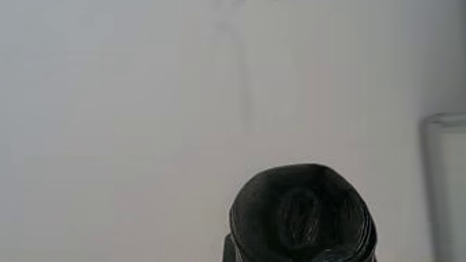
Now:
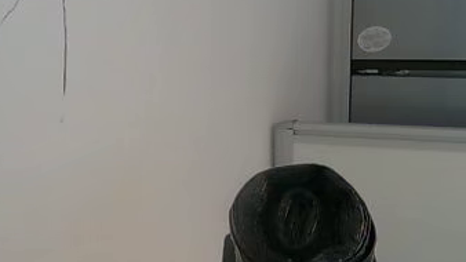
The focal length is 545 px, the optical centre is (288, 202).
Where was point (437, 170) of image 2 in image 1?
out of view
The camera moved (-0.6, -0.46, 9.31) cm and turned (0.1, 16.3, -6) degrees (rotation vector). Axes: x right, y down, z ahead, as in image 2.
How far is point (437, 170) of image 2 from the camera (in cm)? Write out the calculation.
Same point in image 1: out of view, so can't triangulate
Estimated depth ~ 79.3 cm
